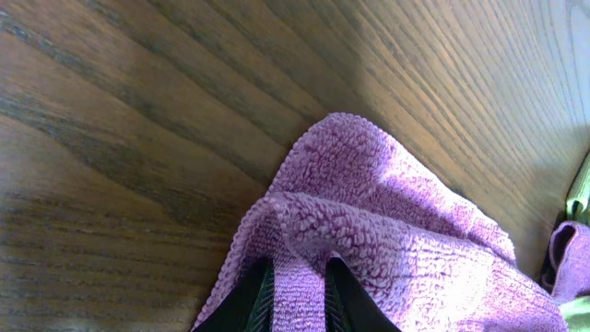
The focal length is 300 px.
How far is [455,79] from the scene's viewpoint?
0.535 ft

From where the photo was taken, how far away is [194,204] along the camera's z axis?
9.0cm

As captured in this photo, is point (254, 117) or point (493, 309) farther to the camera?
point (493, 309)

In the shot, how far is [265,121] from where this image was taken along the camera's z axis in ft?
0.32

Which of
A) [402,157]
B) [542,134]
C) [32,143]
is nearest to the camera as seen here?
[32,143]

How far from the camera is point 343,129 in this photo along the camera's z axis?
4.50 inches

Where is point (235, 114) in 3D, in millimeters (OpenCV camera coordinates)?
(-19, -16, 92)

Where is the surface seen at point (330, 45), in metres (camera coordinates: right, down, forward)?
(0.012, -0.044, 0.108)

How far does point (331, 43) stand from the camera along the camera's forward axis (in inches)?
4.26

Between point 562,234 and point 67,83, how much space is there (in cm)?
48.4

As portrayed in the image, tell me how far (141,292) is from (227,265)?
2.5 cm

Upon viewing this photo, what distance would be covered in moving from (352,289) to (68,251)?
7.0 cm

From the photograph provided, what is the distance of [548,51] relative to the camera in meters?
0.24

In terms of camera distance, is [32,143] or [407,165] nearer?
[32,143]

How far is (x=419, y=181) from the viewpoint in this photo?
147mm

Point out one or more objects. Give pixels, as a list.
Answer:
- cloth (396,212)

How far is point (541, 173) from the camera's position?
292 millimetres

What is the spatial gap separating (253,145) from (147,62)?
0.04 meters
